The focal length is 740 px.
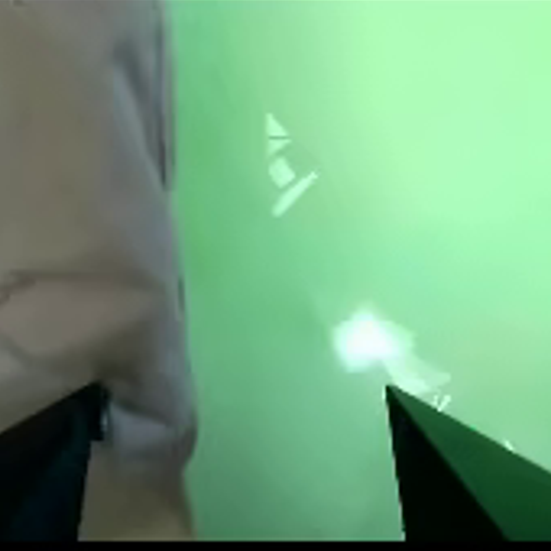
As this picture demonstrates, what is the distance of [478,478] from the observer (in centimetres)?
12.1

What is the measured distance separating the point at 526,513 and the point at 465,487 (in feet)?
0.049

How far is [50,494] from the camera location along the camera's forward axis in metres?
0.130

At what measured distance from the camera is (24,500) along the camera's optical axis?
0.388 feet

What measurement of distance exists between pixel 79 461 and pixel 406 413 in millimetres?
66

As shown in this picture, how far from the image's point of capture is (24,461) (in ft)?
0.398

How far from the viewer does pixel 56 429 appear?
0.136 metres

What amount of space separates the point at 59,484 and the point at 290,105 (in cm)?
9.1

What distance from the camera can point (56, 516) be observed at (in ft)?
0.441

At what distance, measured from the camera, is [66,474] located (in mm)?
137

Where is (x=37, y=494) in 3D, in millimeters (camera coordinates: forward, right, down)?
(123, -41, 38)

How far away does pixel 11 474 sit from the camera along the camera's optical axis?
0.116 metres

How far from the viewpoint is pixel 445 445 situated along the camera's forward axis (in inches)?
5.28

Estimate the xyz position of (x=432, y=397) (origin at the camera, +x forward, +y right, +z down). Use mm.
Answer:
(171, 36, 28)

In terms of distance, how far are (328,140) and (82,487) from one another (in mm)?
89

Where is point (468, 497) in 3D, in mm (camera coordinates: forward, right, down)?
(122, 31, 36)

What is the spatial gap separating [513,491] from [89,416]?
8.3 centimetres
